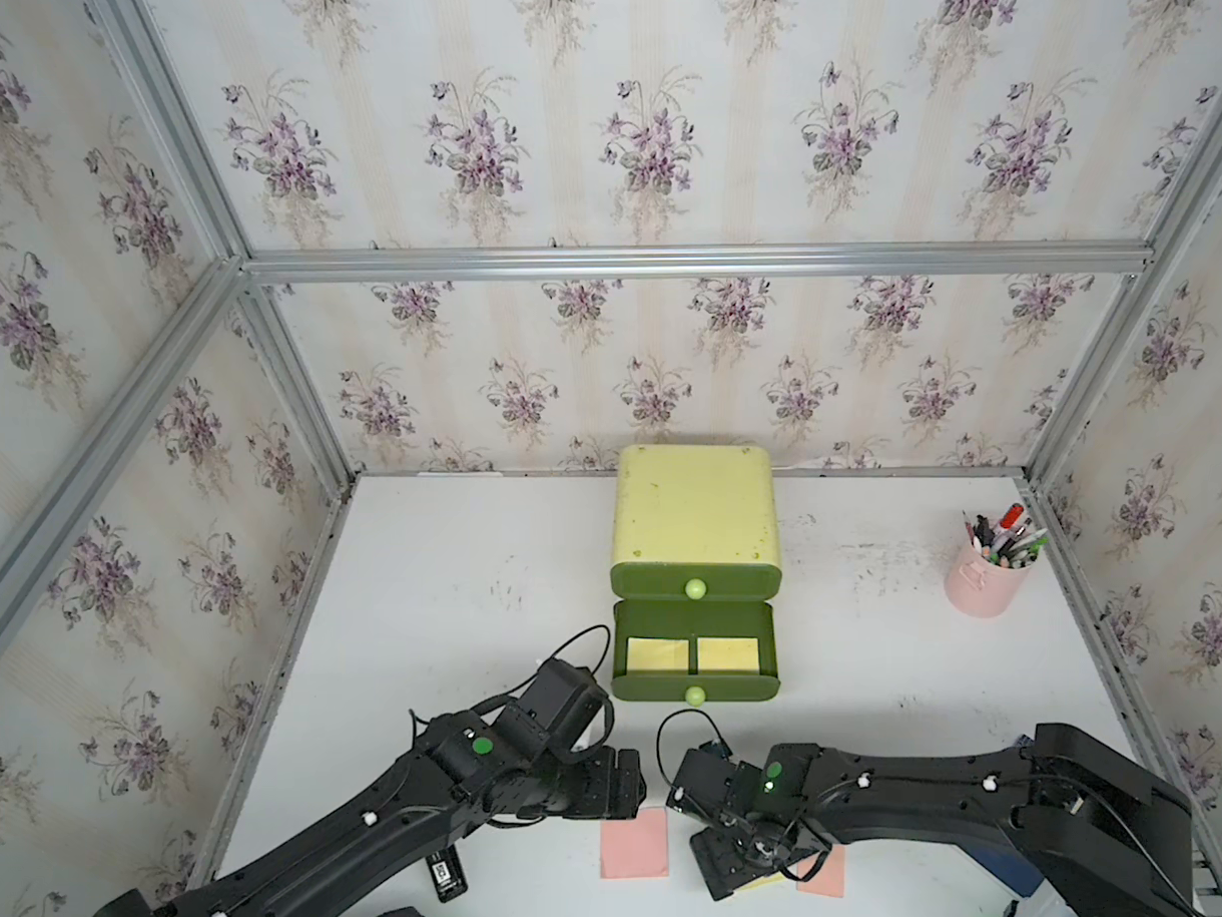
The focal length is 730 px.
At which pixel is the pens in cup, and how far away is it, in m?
(1012, 540), 1.015 m
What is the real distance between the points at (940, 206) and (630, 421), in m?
0.537
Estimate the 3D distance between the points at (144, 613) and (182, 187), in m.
0.497
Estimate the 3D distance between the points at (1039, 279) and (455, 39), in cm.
80.3
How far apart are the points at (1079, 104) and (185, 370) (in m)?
1.068
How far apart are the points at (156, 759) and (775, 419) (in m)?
0.957
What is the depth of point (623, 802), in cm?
69.9
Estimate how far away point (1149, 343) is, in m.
1.019
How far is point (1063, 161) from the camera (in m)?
0.903
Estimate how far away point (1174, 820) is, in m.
0.477
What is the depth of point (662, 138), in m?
0.882
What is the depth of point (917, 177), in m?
0.915
